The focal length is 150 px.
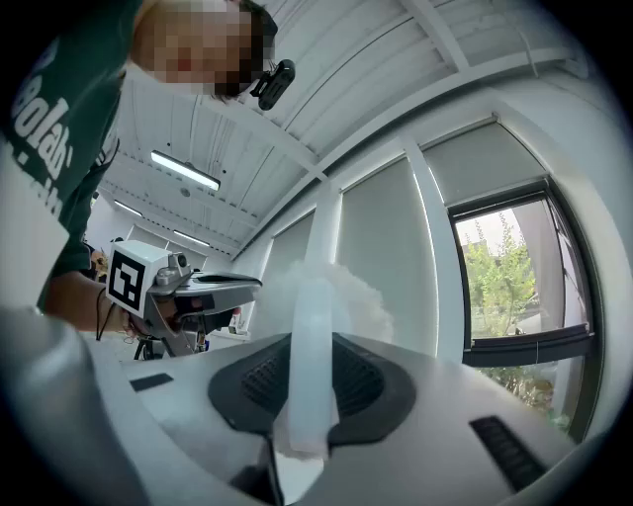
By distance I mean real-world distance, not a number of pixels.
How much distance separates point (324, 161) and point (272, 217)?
1.465 meters

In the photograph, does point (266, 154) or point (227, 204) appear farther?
point (227, 204)

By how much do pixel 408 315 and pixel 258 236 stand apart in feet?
9.973

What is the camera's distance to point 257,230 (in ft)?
9.449

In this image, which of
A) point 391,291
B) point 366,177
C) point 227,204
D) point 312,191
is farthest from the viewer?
point 227,204

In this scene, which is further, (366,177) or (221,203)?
(221,203)

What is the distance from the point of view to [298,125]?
1.209 metres

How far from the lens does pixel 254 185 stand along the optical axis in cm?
205.6

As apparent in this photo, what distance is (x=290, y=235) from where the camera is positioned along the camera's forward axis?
2085 mm

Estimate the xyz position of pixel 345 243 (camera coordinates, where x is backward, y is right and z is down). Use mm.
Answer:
(-1242, 223, -116)

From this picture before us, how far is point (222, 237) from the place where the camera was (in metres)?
3.632

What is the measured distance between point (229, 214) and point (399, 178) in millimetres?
2779

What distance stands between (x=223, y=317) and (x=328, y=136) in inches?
68.47

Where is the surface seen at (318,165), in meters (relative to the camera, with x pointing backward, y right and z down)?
(-1.457, 0.000, -0.981)

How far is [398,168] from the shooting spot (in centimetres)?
107.4

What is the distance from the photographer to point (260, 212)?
2.672m

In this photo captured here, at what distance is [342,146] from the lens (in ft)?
4.048

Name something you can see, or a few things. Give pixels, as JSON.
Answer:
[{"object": "pale translucent handle", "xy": [309, 365]}]
